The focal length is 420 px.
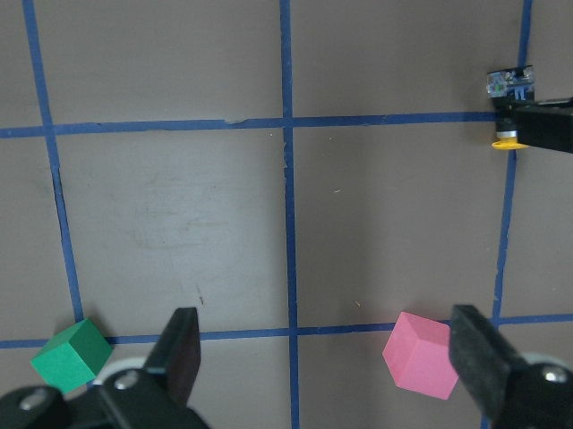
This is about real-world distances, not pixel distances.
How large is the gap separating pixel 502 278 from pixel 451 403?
0.169 meters

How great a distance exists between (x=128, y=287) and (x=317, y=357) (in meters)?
0.227

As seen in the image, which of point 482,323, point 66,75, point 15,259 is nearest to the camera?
point 482,323

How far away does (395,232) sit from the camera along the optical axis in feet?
1.498

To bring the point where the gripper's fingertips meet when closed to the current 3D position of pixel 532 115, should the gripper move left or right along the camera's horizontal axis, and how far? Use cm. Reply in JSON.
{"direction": "right", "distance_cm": 18.9}

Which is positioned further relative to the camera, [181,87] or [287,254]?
[287,254]

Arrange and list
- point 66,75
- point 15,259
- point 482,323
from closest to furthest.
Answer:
point 482,323
point 66,75
point 15,259

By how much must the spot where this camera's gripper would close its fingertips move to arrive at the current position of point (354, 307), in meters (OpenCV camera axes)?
(0.058, 0.069, 0.316)

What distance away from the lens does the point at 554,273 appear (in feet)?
1.573

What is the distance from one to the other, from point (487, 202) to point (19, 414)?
45.8cm

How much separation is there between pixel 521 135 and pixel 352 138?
0.154 m

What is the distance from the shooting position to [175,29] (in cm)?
39.7

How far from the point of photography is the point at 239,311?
0.468 metres

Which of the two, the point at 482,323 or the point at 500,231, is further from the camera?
the point at 500,231

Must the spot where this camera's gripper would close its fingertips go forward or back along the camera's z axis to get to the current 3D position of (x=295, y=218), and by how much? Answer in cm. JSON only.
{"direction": "forward", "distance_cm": 28.8}

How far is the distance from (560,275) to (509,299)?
0.063 m

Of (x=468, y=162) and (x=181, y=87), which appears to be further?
(x=468, y=162)

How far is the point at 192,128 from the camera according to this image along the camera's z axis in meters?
0.419

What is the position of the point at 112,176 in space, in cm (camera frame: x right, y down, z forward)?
(-18.5, -3.7, 42.6)

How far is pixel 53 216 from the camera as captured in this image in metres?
0.433

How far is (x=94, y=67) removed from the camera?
401 millimetres

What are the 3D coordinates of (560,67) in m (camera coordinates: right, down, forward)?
(0.272, -0.149, 0.426)

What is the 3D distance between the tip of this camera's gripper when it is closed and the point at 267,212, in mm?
290

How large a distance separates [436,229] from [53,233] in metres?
0.408

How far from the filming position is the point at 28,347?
0.465 meters

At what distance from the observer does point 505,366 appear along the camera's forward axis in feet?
0.351

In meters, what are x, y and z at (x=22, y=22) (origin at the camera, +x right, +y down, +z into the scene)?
(-0.253, -0.178, 0.388)
